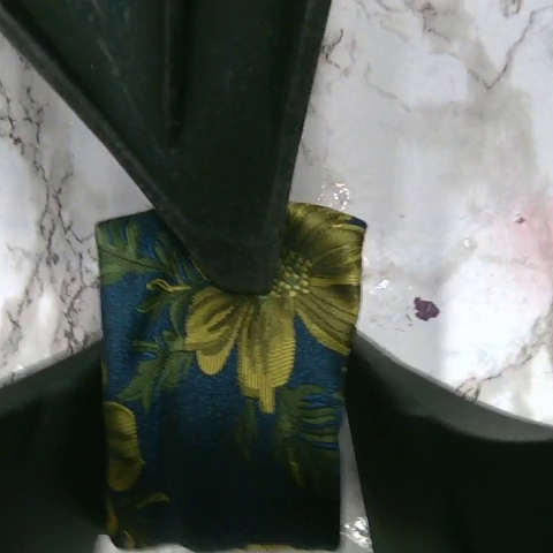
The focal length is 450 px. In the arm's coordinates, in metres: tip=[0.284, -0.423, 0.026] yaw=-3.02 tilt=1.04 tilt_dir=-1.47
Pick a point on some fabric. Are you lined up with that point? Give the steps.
Fabric: pixel (225, 403)
Spot straight below the gripper: (240, 338)
Gap right in the image ≈ -0.003 m
Gap up in the image ≈ -0.016 m
Image right, in the arm's axes = (cos(yaw), sin(yaw)) = (cos(-3.02), sin(-3.02)) = (-0.993, -0.121)
Image up, in the arm's axes = (-sin(yaw), cos(yaw)) = (0.121, -0.993)
Move = gap right × image right + gap up × image up = -0.003 × (-0.993, -0.121) + (-0.016) × (0.121, -0.993) = (0.001, 0.016) m
Target = tip + move = (0.284, -0.423) + (0.001, 0.016) = (0.285, -0.407) m
Distance to move = √(0.001² + 0.016²) = 0.016 m
Lined up (within 0.02 m)? 0.016 < 0.02, so yes
